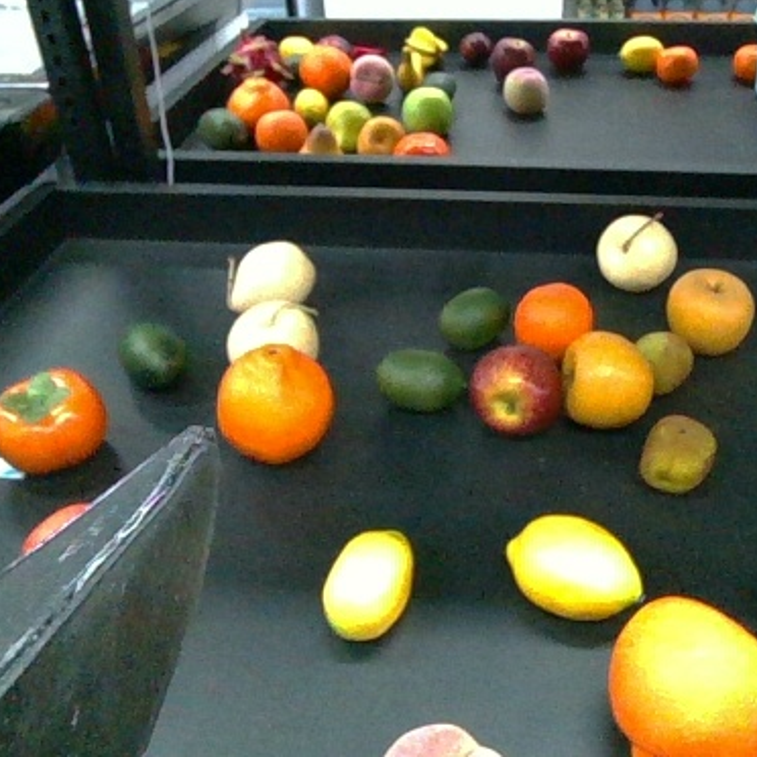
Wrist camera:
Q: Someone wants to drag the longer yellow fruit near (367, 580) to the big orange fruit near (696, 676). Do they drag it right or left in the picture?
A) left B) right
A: B)
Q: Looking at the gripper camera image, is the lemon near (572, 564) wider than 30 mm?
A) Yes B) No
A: A)
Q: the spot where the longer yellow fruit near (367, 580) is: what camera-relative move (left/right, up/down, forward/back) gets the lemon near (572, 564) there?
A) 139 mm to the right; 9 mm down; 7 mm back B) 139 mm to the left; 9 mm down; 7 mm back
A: B)
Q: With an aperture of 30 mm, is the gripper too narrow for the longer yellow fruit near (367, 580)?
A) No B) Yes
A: B)
